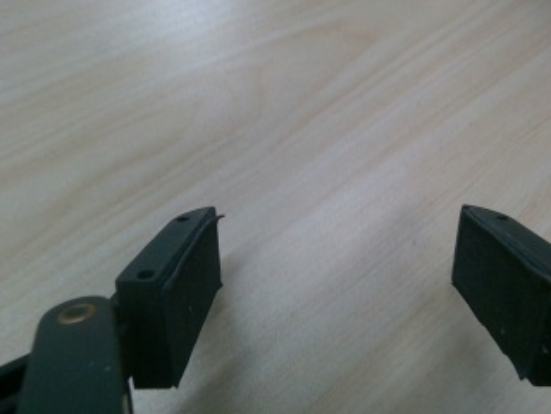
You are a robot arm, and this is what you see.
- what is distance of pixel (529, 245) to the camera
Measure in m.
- 0.071 m
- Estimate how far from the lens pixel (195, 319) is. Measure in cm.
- 8.0 cm
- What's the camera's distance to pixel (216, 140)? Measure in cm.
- 14.1 cm
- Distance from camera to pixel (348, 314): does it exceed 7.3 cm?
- Yep
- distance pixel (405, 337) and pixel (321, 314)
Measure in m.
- 0.026 m
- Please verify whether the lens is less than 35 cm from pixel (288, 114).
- Yep
